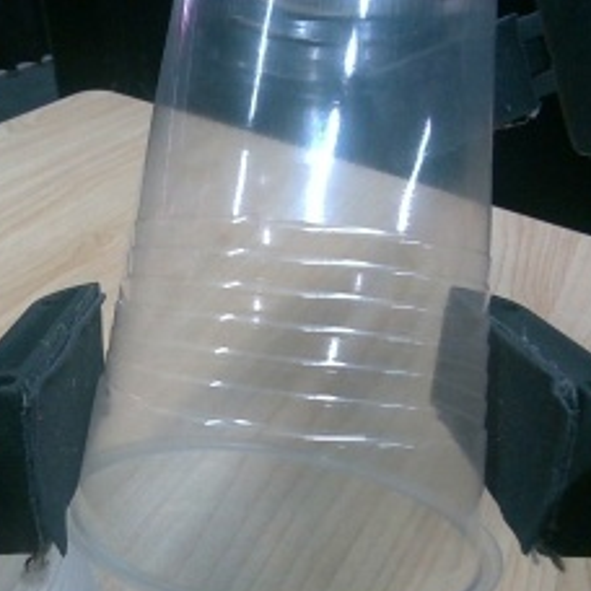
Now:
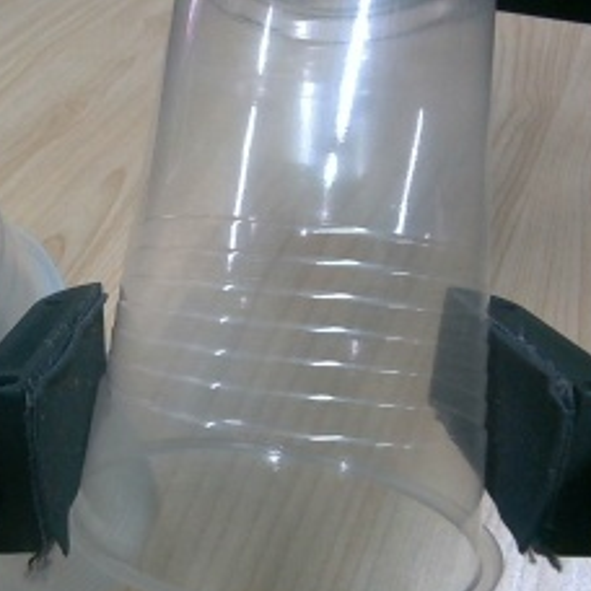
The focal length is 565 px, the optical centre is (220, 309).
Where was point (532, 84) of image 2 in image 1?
[530, 283]
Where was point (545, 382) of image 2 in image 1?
on the gripper
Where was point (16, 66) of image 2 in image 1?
[55, 191]
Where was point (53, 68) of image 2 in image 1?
[88, 199]
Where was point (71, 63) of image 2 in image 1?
[105, 197]
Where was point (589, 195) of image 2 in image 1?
hidden
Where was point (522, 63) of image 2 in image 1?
[522, 261]
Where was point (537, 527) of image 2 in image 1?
on the gripper
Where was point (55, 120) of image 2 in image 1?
[80, 249]
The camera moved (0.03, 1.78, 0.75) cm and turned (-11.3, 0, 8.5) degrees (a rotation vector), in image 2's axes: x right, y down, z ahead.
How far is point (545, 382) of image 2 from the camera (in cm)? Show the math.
Match in image 1: it moves with the camera, so can't triangulate
Estimated depth: about 7.1 cm
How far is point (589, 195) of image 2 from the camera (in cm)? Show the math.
Match in image 1: hidden, so can't triangulate
Estimated depth: about 24.2 cm
